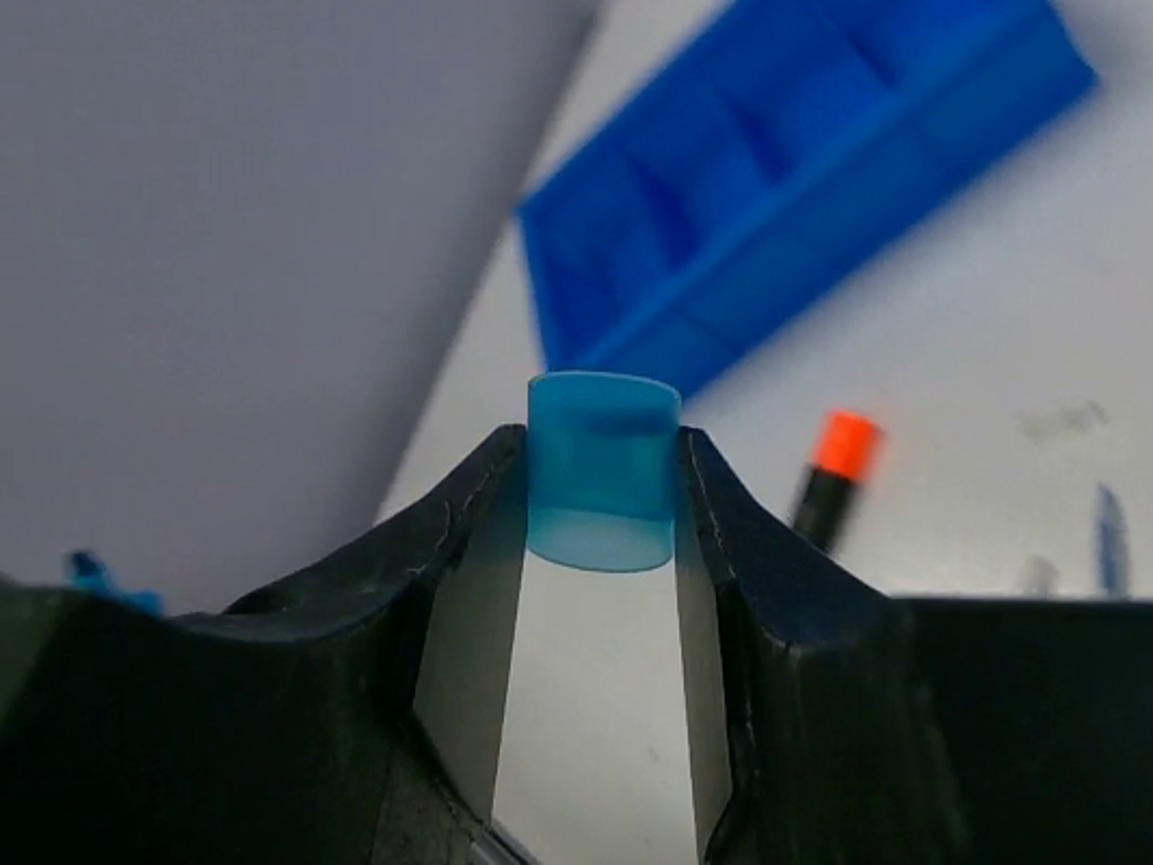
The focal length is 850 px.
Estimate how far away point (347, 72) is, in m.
0.771
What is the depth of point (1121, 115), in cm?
42.2
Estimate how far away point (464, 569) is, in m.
0.090
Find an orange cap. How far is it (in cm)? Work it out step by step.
Position in the image: (846, 442)
Opposite edges: (835, 475), (858, 416)
Size in pixels = sqrt((858 - 835)^2 + (475 - 416)^2) = 63 px
Physical size ≈ 3.2 cm
Distance = focal length * physical size / size in pixels = 850 * 3.2 / 63 = 43.2 cm
